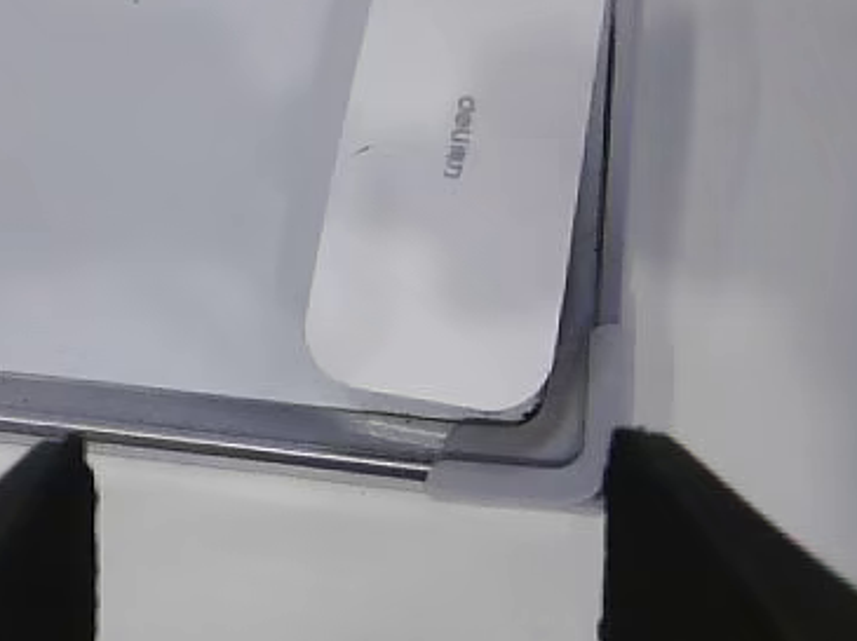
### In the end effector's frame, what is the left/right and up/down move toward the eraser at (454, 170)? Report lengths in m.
0.031 right, 0.026 down

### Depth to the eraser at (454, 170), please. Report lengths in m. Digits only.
0.294

